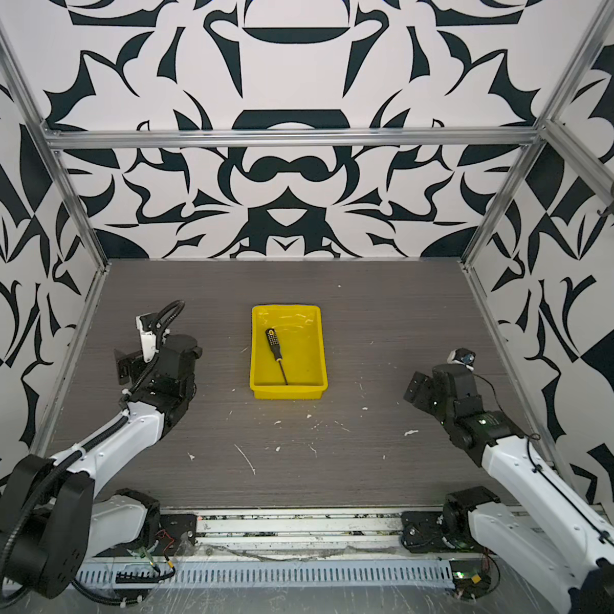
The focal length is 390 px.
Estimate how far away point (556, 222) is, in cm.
91.1
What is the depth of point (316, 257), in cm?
127.3
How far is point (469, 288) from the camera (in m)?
1.200
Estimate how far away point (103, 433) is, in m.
0.513
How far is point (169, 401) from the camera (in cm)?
63.6
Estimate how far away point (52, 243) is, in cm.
102.1
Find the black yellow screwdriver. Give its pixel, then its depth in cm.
(272, 336), 101.8 cm
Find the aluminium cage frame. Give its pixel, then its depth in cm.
(548, 134), 89.8 cm
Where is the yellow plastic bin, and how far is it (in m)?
(299, 329), 1.070 m
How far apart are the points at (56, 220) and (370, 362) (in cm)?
91.9
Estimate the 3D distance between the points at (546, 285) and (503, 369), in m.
0.238
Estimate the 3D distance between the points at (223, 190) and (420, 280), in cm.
67.6
